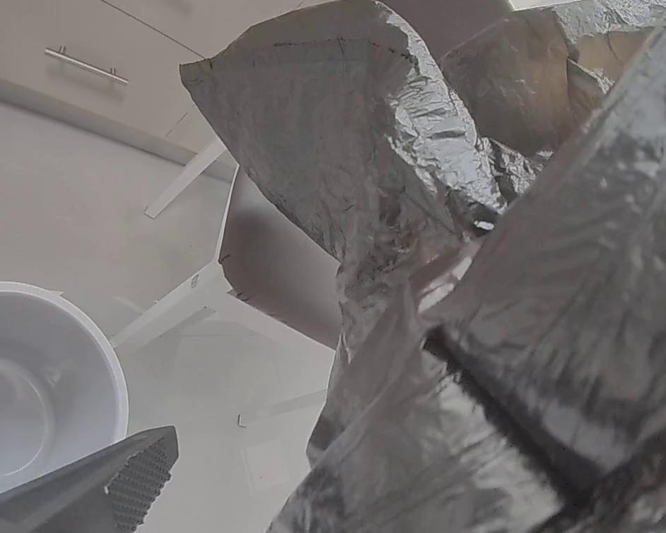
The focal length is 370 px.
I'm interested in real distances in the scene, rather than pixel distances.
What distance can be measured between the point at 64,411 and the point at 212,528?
362 mm

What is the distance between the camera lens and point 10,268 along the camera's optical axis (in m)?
0.487

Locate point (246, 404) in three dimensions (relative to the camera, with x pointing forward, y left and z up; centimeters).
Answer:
(78.5, 19.3, -30.9)

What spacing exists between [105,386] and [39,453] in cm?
23.4

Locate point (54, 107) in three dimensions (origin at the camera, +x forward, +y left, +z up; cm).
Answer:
(61.0, 57.7, 32.5)

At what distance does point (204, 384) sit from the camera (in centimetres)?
72.0

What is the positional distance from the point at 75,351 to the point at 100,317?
25.1 cm

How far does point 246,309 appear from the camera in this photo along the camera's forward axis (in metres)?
0.364

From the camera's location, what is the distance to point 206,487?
2.029 feet

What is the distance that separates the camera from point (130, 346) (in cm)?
46.3

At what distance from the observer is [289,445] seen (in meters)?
0.828

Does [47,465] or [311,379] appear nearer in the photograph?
[47,465]

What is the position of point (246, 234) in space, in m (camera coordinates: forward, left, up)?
(0.327, 0.078, 0.029)

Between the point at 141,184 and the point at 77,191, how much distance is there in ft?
0.527

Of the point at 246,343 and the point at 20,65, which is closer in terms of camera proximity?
the point at 20,65

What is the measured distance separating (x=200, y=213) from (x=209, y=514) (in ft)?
2.231

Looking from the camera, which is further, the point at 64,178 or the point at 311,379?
the point at 311,379

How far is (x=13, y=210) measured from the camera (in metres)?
0.518

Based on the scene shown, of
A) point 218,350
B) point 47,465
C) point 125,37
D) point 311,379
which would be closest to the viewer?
point 47,465

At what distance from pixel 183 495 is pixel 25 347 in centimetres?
38.2

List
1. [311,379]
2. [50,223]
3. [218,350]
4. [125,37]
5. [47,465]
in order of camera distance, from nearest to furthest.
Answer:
[47,465]
[125,37]
[50,223]
[218,350]
[311,379]

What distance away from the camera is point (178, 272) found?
776 mm

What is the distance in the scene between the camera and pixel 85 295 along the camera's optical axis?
0.586 meters
